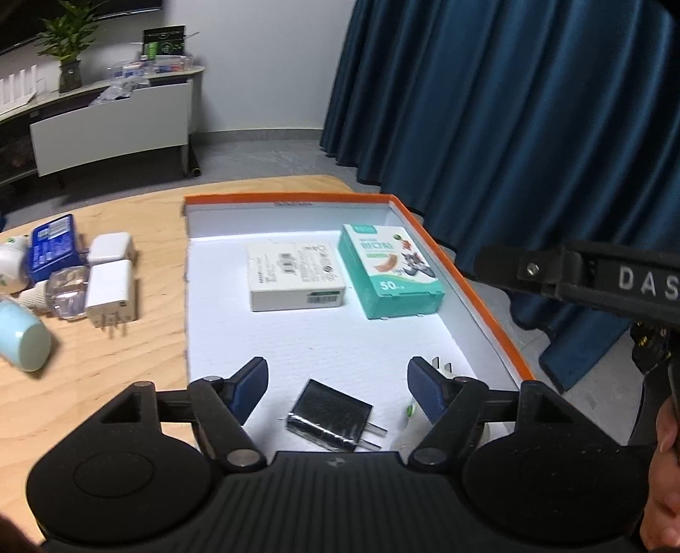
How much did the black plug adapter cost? I can't tell the adapter's price from a photo.
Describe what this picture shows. A black gripper reaches over a white tray with an orange rim that holds two small boxes and some plug adapters, on a wooden table with more small items to the left and a dark blue curtain behind.
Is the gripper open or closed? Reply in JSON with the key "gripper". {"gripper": "open"}
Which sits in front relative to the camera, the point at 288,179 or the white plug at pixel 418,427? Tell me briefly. Should be the white plug at pixel 418,427.
